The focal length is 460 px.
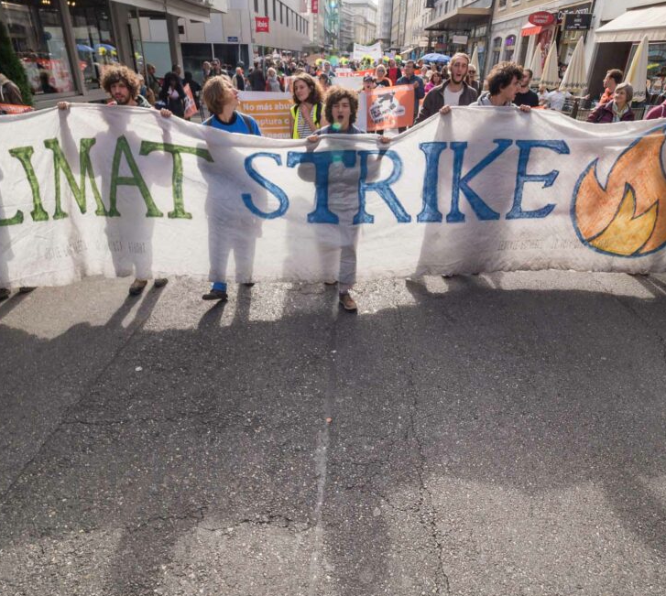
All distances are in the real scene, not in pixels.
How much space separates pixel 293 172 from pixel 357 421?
211cm

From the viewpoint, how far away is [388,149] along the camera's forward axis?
3829mm

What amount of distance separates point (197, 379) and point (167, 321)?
93 cm

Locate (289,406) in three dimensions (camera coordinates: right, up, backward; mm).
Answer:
(-286, -688, -2973)

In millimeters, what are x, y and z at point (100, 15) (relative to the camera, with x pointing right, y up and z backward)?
(-7070, 8599, -13411)

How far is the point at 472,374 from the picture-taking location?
3.29 metres

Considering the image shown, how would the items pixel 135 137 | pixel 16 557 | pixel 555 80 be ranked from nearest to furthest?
pixel 16 557 → pixel 135 137 → pixel 555 80

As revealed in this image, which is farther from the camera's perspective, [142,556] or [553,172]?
[553,172]

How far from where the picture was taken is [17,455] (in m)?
2.57

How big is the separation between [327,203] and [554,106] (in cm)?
1171

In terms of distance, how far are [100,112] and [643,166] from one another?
4.69 metres

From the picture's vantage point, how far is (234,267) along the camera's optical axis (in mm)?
4127

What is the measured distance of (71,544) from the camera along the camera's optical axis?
2.11 metres

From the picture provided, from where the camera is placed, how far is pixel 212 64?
18611 mm

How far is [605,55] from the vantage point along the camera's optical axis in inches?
667

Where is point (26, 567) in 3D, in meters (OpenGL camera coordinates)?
(-1.34, -1.17, -2.01)

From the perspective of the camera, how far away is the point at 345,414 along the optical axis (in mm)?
2913

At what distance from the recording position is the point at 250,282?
4.21 m

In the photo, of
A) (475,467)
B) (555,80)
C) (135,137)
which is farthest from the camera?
(555,80)

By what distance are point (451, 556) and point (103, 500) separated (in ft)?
5.57

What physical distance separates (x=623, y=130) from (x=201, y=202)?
3707mm

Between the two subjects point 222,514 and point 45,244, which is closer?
point 222,514

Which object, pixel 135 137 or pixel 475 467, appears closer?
pixel 475 467
